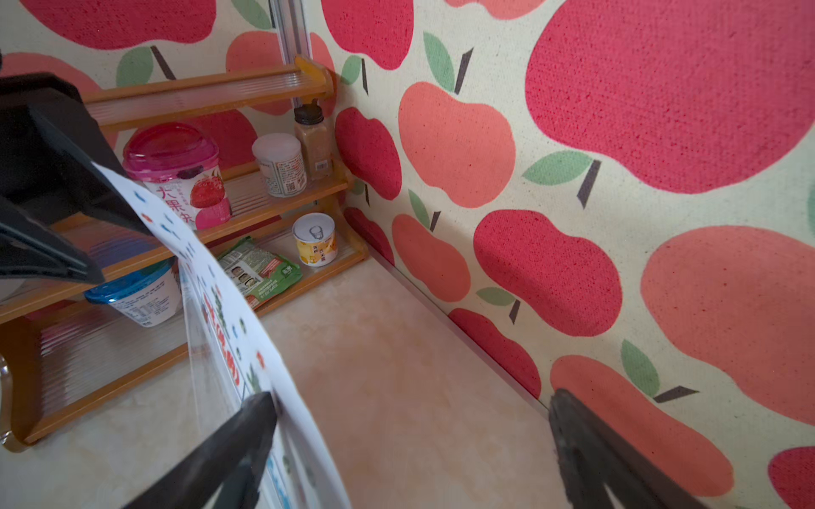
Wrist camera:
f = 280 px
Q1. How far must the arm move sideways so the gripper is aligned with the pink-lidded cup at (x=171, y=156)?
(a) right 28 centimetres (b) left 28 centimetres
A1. b

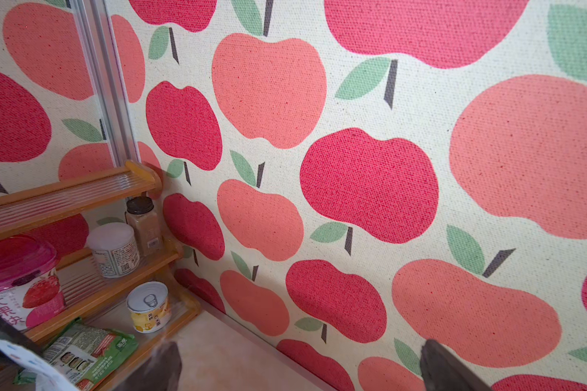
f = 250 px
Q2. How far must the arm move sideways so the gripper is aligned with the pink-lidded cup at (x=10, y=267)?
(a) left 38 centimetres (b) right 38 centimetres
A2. a

